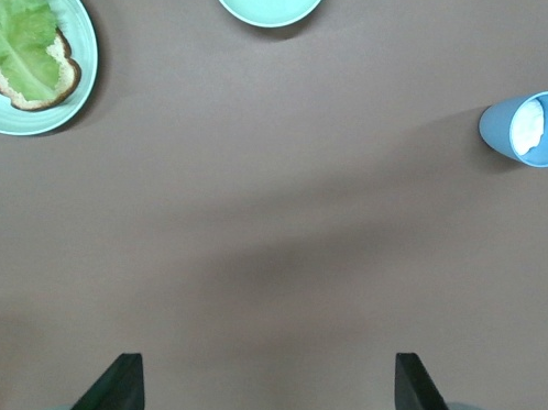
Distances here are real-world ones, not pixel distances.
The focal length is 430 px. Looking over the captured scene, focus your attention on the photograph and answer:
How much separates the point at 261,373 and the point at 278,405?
60mm

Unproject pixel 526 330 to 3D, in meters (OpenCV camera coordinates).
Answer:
(0.361, 0.180, 0.588)

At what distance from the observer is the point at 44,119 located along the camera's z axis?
529mm

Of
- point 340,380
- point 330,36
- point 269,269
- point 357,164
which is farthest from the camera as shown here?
point 340,380

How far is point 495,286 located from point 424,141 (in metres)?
0.231

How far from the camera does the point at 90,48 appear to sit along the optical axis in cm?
50.8

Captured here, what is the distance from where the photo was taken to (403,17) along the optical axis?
49.5cm

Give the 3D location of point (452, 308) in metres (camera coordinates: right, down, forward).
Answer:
(0.251, 0.145, 0.583)

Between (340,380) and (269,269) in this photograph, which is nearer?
(269,269)

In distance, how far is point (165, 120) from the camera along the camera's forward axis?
0.535 m

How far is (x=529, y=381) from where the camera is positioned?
1.994ft

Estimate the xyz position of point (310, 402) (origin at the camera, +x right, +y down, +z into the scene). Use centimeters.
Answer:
(5.5, 29.2, 62.6)

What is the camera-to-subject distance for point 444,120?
1.716ft

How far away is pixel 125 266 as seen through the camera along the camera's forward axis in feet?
1.913

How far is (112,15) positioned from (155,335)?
41.9 centimetres

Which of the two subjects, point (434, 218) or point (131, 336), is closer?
point (434, 218)

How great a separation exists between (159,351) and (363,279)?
305mm

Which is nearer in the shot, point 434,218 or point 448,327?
point 434,218

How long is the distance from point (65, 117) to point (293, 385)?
1.541ft

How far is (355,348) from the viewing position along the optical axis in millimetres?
602

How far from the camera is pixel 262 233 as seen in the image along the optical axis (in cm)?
56.6

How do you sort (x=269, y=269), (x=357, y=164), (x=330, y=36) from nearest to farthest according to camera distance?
(x=330, y=36), (x=357, y=164), (x=269, y=269)

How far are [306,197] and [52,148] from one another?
0.326 meters
